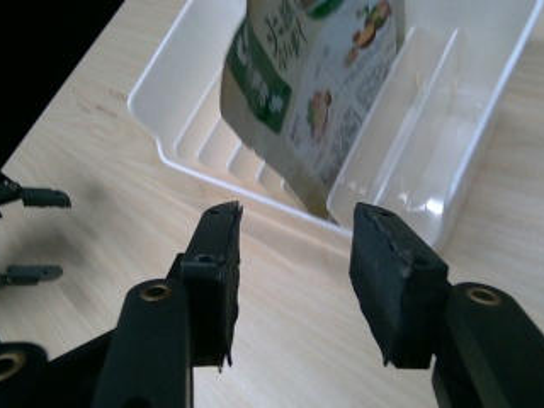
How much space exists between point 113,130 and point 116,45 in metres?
0.15

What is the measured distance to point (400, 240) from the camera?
79mm

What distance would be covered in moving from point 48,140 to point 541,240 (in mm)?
533

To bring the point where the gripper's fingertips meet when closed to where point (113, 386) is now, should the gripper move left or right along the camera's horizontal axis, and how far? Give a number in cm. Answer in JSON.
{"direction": "left", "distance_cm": 2.6}

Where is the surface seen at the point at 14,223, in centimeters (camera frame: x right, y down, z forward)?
(-31.7, 2.4, 44.0)

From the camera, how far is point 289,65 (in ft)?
0.50

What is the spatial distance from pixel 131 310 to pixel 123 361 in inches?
0.47

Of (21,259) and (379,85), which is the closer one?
(379,85)

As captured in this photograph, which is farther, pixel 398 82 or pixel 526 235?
pixel 398 82

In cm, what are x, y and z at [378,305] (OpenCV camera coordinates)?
(2.4, 2.3, 8.3)

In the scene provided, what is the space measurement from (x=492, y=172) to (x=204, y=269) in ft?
0.73

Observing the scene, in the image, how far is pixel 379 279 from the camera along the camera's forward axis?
83mm

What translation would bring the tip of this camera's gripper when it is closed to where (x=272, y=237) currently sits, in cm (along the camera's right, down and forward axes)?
(-0.4, 1.7, 17.0)

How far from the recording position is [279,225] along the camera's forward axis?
0.929 feet

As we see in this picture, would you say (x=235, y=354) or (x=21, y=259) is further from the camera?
(x=21, y=259)

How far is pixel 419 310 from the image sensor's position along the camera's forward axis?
7.2cm

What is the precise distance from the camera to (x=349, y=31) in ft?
0.58

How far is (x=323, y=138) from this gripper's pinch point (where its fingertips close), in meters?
0.09

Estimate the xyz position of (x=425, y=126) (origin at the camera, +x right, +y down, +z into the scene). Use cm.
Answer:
(9.7, -4.9, 23.7)

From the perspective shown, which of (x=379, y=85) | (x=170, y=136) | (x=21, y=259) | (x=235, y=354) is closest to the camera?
(x=379, y=85)

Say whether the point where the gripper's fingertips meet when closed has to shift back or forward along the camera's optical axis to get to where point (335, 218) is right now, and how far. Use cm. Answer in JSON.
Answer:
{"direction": "forward", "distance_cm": 10.2}

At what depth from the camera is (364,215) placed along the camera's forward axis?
0.09m

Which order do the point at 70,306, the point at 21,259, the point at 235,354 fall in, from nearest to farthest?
the point at 235,354, the point at 70,306, the point at 21,259

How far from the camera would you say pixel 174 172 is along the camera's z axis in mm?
355

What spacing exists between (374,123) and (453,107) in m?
0.07

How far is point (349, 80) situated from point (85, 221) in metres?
0.32

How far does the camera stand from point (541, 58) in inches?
9.76
